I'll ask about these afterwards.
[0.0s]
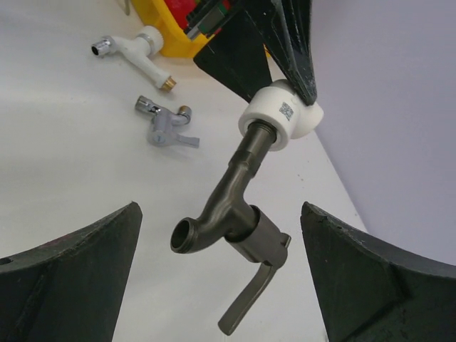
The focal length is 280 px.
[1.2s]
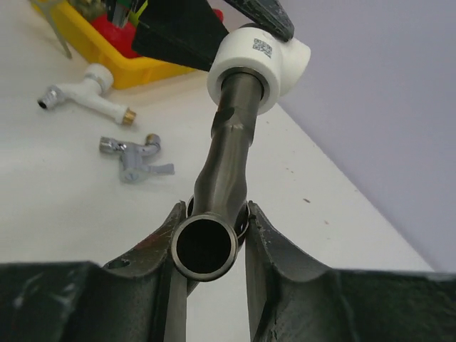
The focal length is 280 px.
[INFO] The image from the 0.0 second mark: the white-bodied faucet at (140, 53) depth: 15.4 inches
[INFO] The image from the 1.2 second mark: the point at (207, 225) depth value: 3.6 inches
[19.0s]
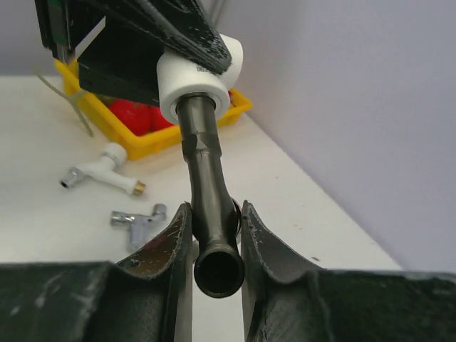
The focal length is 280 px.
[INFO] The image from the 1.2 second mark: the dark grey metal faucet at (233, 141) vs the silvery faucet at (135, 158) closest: The dark grey metal faucet
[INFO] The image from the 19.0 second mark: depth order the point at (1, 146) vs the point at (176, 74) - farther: The point at (1, 146)
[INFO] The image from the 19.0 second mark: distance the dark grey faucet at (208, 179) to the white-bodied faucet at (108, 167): 13.8 inches
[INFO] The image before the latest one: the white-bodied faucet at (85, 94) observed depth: 14.7 inches
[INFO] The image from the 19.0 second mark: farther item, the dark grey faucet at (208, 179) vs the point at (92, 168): The point at (92, 168)
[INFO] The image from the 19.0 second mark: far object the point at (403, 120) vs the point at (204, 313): The point at (403, 120)
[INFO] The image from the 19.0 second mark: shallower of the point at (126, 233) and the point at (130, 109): The point at (126, 233)
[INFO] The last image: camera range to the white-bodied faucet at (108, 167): 16.9 inches
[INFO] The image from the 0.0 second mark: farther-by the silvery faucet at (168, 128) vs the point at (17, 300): 11.9 inches
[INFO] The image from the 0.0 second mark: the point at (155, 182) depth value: 13.5 inches
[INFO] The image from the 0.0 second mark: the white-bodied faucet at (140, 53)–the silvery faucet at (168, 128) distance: 4.8 inches
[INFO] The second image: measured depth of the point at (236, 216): 4.0 inches
